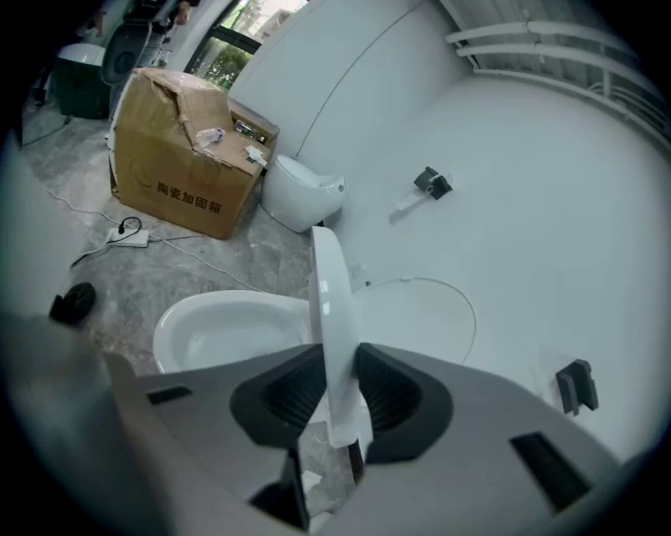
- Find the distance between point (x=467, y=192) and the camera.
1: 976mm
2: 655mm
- 2: 655mm
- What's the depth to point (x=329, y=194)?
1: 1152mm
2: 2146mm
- 1: 1152mm
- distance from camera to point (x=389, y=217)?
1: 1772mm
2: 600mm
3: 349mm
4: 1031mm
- 4: 1031mm
